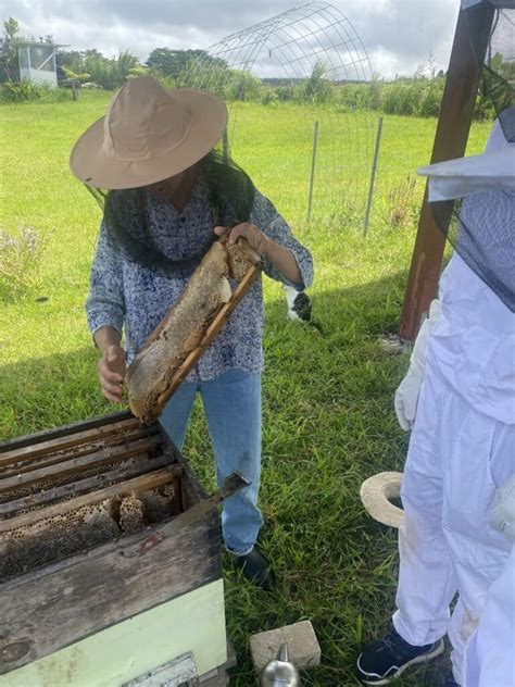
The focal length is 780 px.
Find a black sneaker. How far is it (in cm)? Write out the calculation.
Position in the image: (392, 658)
Edges: (358, 669), (442, 642)
Span in pixels = √((442 − 358)² + (669 − 642)²) = 88 px
Real span ≈ 27.0 cm
Distance from the camera = focal length × real span ÷ span in pixels = 780 × 27.0 ÷ 88 = 239.3 cm
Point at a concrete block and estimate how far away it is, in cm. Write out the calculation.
Position in the image: (293, 640)
Edges: (250, 648), (317, 642)
Span in pixels = √((317 − 250)² + (648 − 642)²) = 67 px
Real span ≈ 20.8 cm
Distance from the camera = focal length × real span ÷ span in pixels = 780 × 20.8 ÷ 67 = 242.1 cm
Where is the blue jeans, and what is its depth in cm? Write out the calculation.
Position in the image: (227, 444)
Edges: (214, 381), (249, 550)
Span in pixels = √((249 − 214)² + (550 − 381)²) = 173 px
Real span ≈ 53.4 cm
Distance from the camera = focal length × real span ÷ span in pixels = 780 × 53.4 ÷ 173 = 240.8 cm
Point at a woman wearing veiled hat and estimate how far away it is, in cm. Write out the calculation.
Position in the image: (162, 263)
Edges: (140, 80), (262, 585)
Span in pixels = √((262 − 140)² + (585 − 80)²) = 520 px
Real span ≈ 141.3 cm
Distance from the camera = focal length × real span ÷ span in pixels = 780 × 141.3 ÷ 520 = 212.0 cm
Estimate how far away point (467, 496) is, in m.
1.899
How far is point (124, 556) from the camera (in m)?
1.749
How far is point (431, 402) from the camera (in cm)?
199.6
